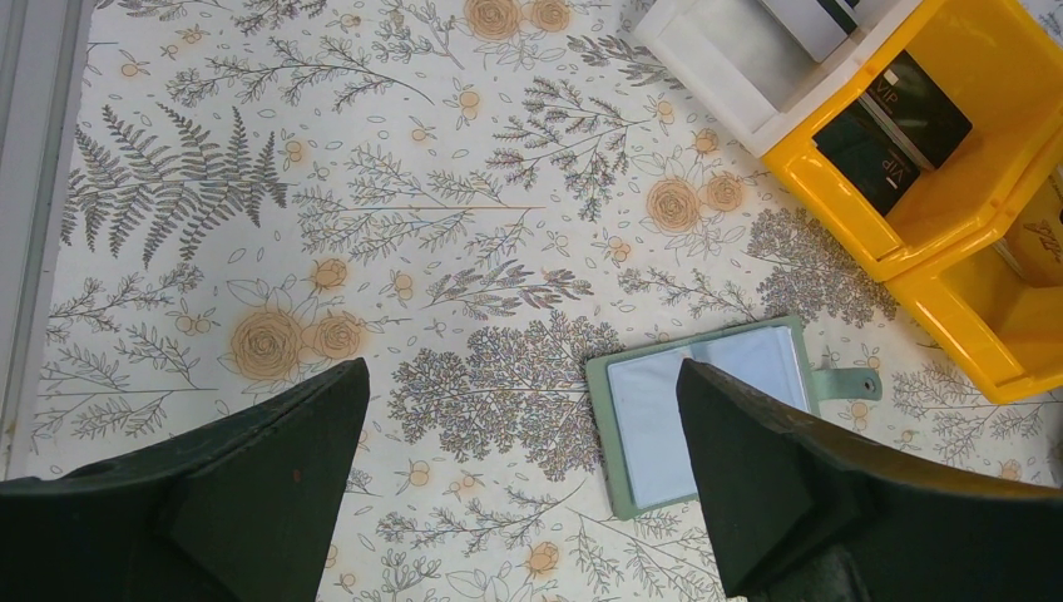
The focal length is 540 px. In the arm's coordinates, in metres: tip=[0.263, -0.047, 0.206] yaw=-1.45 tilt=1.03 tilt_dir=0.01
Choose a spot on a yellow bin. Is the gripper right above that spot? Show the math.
Yellow bin: pixel (979, 44)
Spot straight below the gripper: (476, 381)
Gap right in the picture ≈ 0.350 m
Gap up in the picture ≈ 0.239 m
Picture right, in the arm's axes = (cos(yaw), sin(yaw)) = (cos(-1.45), sin(-1.45)) = (0.121, -0.993)
Picture up, in the arm's axes = (-sin(yaw), cos(yaw)) = (0.993, 0.121)
Move = gap right * picture right + gap up * picture up = 0.350 * (0.121, -0.993) + 0.239 * (0.993, 0.121) = (0.280, -0.319) m
Goal = tip + move = (0.263, -0.047) + (0.280, -0.319) = (0.543, -0.366) m
Distance to move = sqrt(0.280^2 + (-0.319)^2) = 0.424 m
Lined up (within 0.02 m)? 0.424 >= 0.02, so no
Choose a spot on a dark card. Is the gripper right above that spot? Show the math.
Dark card: pixel (928, 119)
Spot straight below the gripper: (476, 381)
Gap right in the picture ≈ 0.338 m
Gap up in the picture ≈ 0.198 m
Picture right, in the arm's axes = (cos(yaw), sin(yaw)) = (cos(-1.45), sin(-1.45)) = (0.121, -0.993)
Picture up, in the arm's axes = (-sin(yaw), cos(yaw)) = (0.993, 0.121)
Move = gap right * picture right + gap up * picture up = 0.338 * (0.121, -0.993) + 0.198 * (0.993, 0.121) = (0.238, -0.312) m
Goal = tip + move = (0.263, -0.047) + (0.238, -0.312) = (0.501, -0.359) m
Distance to move = sqrt(0.238^2 + (-0.312)^2) = 0.392 m
Lined up (within 0.02 m)? 0.392 >= 0.02, so no
